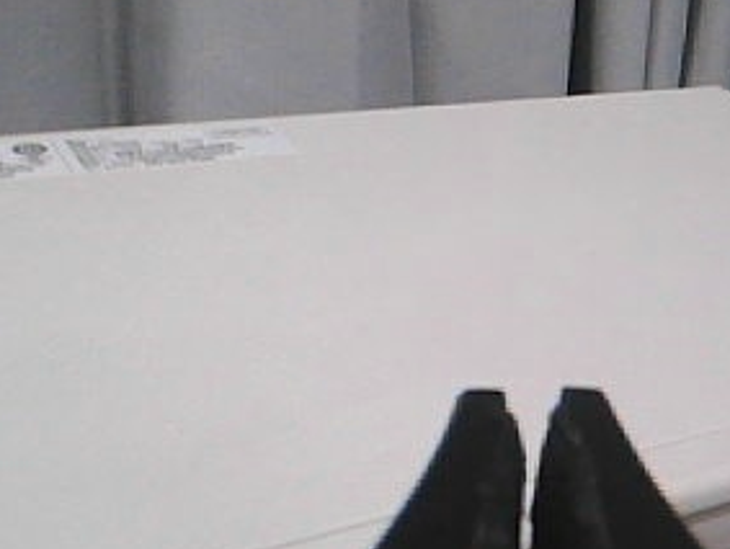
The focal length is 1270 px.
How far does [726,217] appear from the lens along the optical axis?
0.359 meters

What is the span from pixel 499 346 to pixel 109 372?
0.081 metres

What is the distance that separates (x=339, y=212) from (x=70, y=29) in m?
0.235

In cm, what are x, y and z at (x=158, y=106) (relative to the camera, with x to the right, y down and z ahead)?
(-8.8, -7.2, 55.7)

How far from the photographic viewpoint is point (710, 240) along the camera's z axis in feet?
1.125

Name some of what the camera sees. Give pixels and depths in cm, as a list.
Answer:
- oven [228,331]: 28.1 cm

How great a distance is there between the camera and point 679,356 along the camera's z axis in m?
0.282

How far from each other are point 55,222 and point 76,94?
0.232m

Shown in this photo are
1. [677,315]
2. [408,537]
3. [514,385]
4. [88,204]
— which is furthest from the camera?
[88,204]

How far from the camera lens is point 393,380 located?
0.266 meters

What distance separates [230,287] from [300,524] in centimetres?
9.1

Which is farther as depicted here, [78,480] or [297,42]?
[297,42]

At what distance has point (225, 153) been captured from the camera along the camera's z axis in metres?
0.378

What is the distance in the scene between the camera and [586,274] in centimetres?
31.9

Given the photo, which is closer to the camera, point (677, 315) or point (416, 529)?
point (416, 529)

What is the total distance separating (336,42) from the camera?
559 mm

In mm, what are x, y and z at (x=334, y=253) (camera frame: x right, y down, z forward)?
(-8, -5, 321)

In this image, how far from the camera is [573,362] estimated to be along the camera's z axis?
0.909ft
